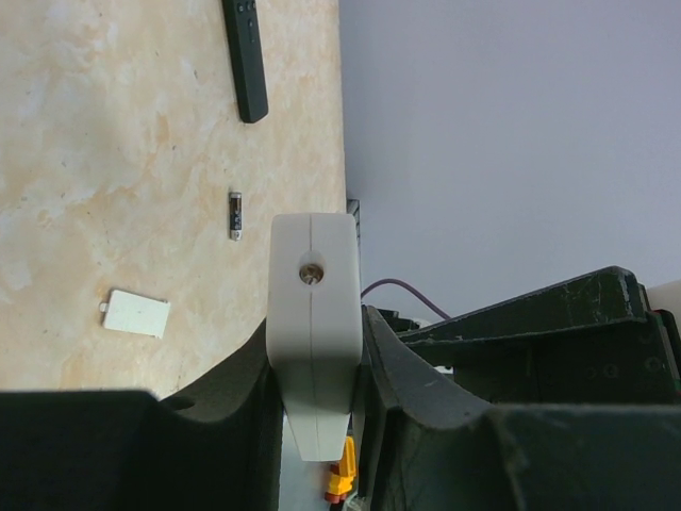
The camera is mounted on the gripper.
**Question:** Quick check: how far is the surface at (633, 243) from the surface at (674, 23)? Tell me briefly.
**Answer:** The distance is about 317 mm.

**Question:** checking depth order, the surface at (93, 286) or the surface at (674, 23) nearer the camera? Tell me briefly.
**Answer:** The surface at (93, 286) is closer to the camera.

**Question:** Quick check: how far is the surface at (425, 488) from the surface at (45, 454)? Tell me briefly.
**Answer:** About 48 mm.

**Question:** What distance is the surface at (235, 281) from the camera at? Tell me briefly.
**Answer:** About 430 mm from the camera.

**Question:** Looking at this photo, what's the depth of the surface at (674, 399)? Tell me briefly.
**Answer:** Looks like 154 mm.

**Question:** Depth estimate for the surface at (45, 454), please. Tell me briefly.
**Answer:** Estimated at 30 mm.

